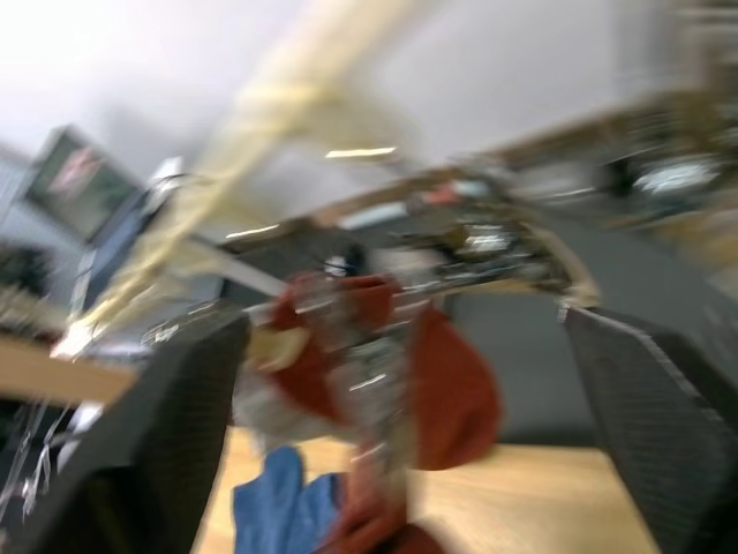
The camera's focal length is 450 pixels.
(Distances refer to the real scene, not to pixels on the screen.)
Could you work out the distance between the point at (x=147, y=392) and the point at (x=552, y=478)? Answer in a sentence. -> The straight-line distance between the point at (x=147, y=392) and the point at (x=552, y=478) is 26.3 cm.
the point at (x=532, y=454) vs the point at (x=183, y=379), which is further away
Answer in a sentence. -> Between the point at (x=532, y=454) and the point at (x=183, y=379), the object deeper in the scene is the point at (x=532, y=454).
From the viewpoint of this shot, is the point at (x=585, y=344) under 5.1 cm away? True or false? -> false
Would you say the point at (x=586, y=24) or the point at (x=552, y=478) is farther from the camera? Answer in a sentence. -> Of the point at (x=586, y=24) and the point at (x=552, y=478), the one with the larger depth is the point at (x=586, y=24).
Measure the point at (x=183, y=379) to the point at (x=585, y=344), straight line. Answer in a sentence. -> The segment joining the point at (x=183, y=379) and the point at (x=585, y=344) has a length of 8.0 cm.
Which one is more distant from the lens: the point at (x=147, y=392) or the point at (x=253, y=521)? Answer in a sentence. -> Given the point at (x=147, y=392) and the point at (x=253, y=521), the farther one from the lens is the point at (x=253, y=521).
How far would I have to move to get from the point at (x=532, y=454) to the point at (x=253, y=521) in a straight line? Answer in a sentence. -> The straight-line distance between the point at (x=532, y=454) and the point at (x=253, y=521) is 28.6 cm.
